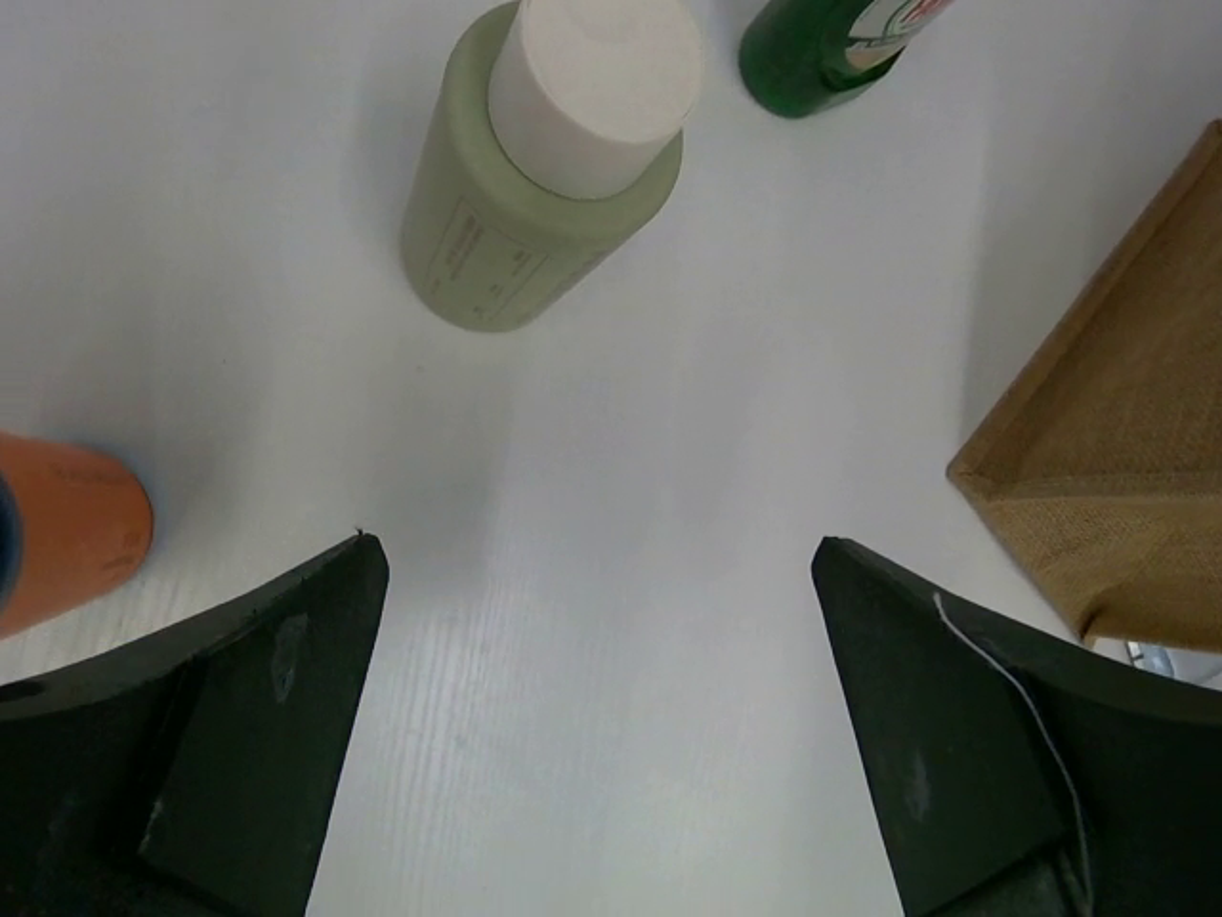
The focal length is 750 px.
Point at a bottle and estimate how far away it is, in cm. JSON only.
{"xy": [554, 144], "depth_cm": 17.7}
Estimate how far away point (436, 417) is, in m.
0.303
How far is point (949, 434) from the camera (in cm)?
40.0
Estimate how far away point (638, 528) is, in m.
0.332
